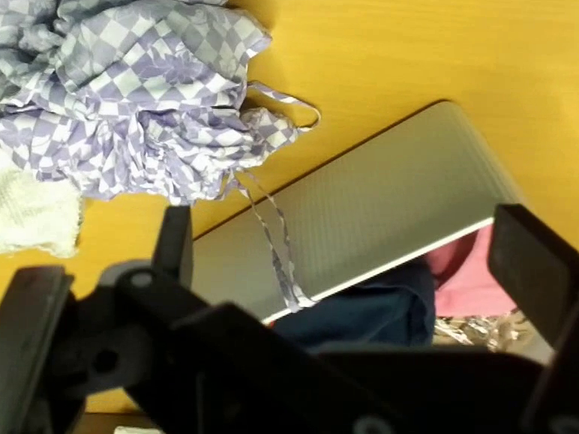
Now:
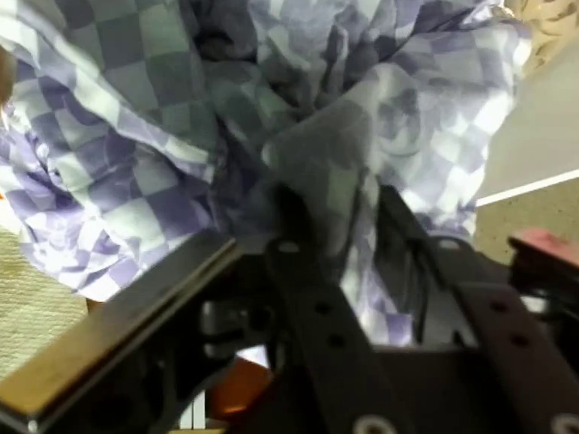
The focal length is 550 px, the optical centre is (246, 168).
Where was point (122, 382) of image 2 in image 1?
on the gripper
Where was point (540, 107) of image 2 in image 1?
hidden
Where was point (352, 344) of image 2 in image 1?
on the gripper
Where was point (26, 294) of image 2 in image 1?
out of view
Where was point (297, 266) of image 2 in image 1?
on the gripper
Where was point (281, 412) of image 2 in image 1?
on the gripper
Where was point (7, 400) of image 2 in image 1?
on the gripper
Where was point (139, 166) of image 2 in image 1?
out of view
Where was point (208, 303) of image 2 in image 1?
on the gripper
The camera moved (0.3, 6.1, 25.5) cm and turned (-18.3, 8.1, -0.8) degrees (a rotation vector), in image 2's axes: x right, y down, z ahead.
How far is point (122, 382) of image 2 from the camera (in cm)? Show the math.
In image 1: it moves with the camera, so can't triangulate
Depth ≈ 8.6 cm
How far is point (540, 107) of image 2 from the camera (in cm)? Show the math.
In image 1: hidden, so can't triangulate
Depth ≈ 39.4 cm
